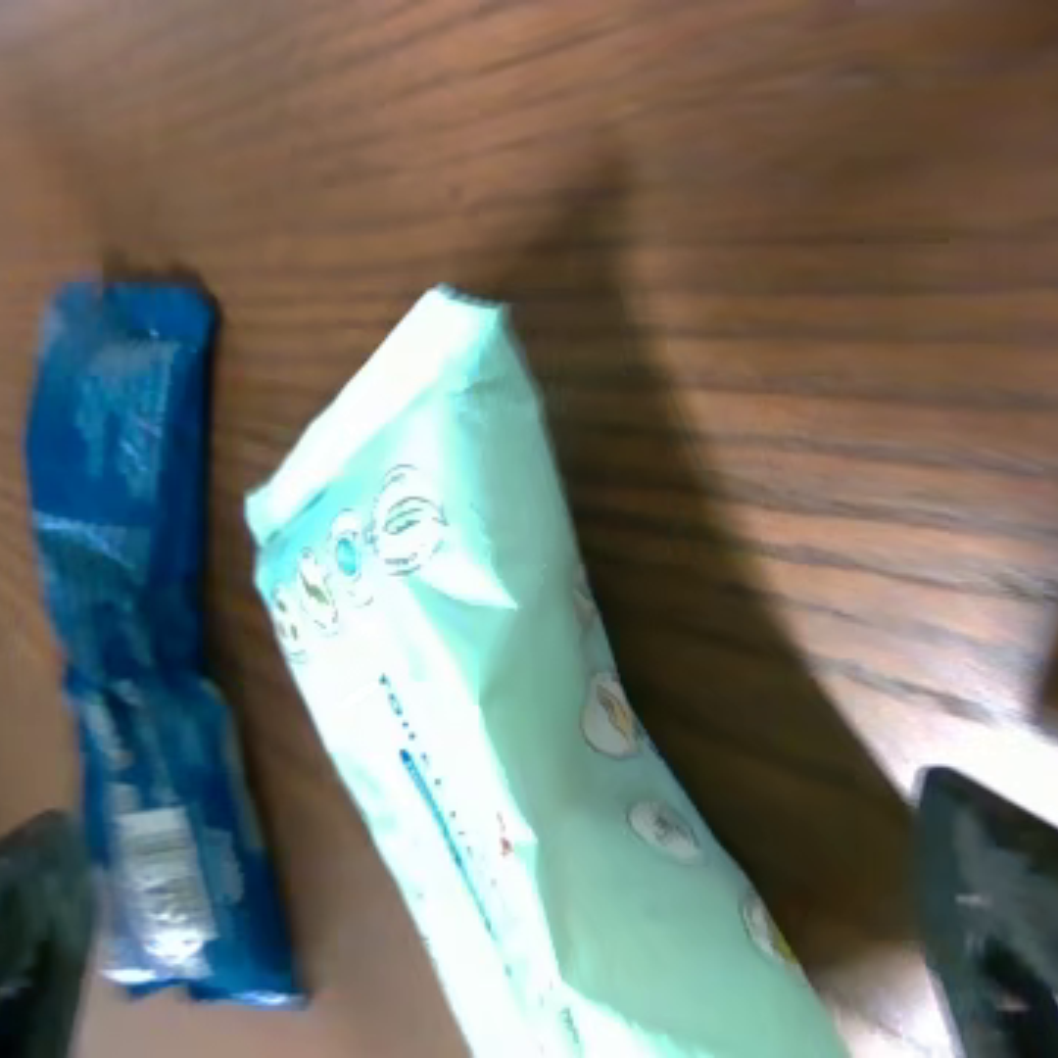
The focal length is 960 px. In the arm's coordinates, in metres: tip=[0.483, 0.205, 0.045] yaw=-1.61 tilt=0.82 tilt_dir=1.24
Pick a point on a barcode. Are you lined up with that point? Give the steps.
Barcode: pixel (163, 871)
Where the gripper would land if lowered straight down: (744, 725)
Error right in the picture ≈ -0.132 m
Error up in the picture ≈ -0.072 m
Picture right, in the arm's axes = (cos(yaw), sin(yaw)) = (cos(-1.61), sin(-1.61)) = (-0.039, -0.999)
Picture up, in the arm's axes = (-sin(yaw), cos(yaw)) = (0.999, -0.039)
Move = error right × picture right + error up × picture up = -0.132 × (-0.039, -0.999) + (-0.072) × (0.999, -0.039) = (-0.067, 0.135) m
Target = tip + move = (0.483, 0.205) + (-0.067, 0.135) = (0.416, 0.340) m
Length of the move = √((-0.067)² + 0.135²) = 0.151 m
Lined up (within 0.02 m)? 0.151 ≥ 0.02, so no
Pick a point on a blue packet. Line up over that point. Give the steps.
Blue packet: pixel (195, 927)
Where the gripper would land if lowered straight down: (744, 725)
Error right in the picture ≈ -0.128 m
Error up in the picture ≈ -0.087 m
Picture right, in the arm's axes = (cos(yaw), sin(yaw)) = (cos(-1.61), sin(-1.61)) = (-0.039, -0.999)
Picture up, in the arm's axes = (-sin(yaw), cos(yaw)) = (0.999, -0.039)
Move = error right × picture right + error up × picture up = -0.128 × (-0.039, -0.999) + (-0.087) × (0.999, -0.039) = (-0.082, 0.131) m
Target = tip + move = (0.483, 0.205) + (-0.082, 0.131) = (0.401, 0.336) m
Length of the move = √((-0.082)² + 0.131²) = 0.155 m
Lined up already (within 0.02 m)? 0.155 ≥ 0.02, so no
